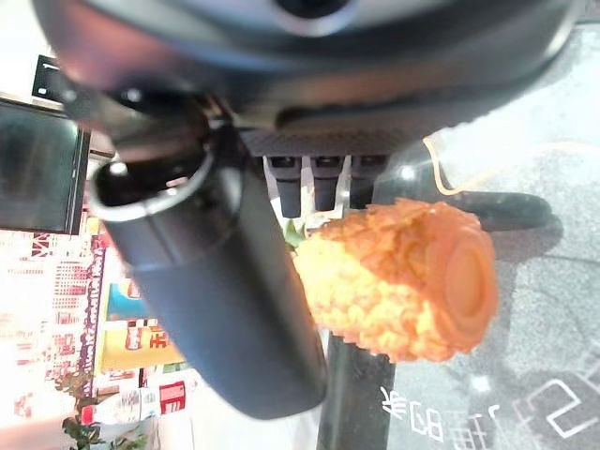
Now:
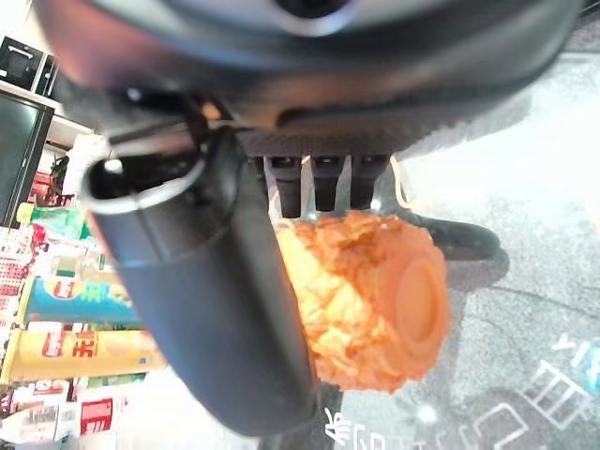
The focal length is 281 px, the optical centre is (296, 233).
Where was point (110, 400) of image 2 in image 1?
[182, 383]
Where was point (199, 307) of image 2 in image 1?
moved
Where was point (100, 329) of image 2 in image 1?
hidden
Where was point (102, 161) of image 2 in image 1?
on the gripper
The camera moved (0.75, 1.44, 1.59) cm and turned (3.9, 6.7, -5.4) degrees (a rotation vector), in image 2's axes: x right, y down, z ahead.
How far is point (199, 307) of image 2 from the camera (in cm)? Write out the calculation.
In image 1: it moved, so can't triangulate
Estimated depth ≈ 5.7 cm
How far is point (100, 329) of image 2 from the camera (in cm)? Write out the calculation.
In image 1: hidden, so can't triangulate
Estimated depth ≈ 41.3 cm
